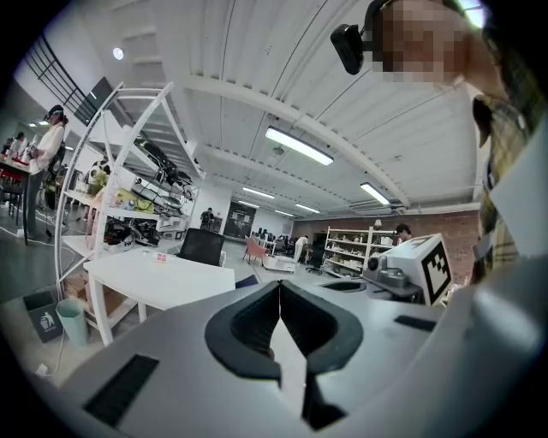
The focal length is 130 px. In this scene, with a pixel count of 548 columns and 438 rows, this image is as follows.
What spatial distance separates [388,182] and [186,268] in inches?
146.18

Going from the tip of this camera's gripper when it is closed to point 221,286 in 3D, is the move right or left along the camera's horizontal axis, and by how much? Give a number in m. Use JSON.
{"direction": "left", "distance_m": 0.348}

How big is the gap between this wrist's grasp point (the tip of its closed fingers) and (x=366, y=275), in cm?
12.6

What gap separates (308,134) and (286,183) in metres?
2.295

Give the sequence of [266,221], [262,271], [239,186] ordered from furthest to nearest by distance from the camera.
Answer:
1. [266,221]
2. [239,186]
3. [262,271]

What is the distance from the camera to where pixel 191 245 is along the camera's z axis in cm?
139.5

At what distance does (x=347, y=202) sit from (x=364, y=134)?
3.103 m

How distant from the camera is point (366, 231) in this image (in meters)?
3.781

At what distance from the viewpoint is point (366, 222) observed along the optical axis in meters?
4.117

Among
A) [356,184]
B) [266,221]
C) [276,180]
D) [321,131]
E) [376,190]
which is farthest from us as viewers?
[266,221]

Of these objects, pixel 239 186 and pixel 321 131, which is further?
pixel 239 186

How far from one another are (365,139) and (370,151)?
0.353 meters

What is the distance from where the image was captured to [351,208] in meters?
4.395

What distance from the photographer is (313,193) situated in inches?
175.69

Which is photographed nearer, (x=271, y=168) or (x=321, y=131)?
(x=321, y=131)

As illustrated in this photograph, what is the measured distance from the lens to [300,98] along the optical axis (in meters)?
1.364

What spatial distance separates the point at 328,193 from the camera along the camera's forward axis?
13.592 ft

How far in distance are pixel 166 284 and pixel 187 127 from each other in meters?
2.738

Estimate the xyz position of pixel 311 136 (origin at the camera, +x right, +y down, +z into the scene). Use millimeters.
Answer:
(607, -1449, 2024)

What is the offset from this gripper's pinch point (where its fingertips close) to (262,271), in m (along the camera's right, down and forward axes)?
(-0.426, 1.507, 3.497)

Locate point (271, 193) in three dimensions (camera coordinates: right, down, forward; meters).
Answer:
(-0.191, -0.959, 4.970)

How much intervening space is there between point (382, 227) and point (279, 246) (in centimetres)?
403.0

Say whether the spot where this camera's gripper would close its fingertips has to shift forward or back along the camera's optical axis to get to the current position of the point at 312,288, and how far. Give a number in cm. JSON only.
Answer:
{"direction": "back", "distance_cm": 2.6}

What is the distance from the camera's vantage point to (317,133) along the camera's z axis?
170.9 cm

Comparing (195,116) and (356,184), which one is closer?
(195,116)

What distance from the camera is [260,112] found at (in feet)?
5.684

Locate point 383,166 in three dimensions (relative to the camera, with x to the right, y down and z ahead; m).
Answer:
(2.181, -1.069, 2.112)
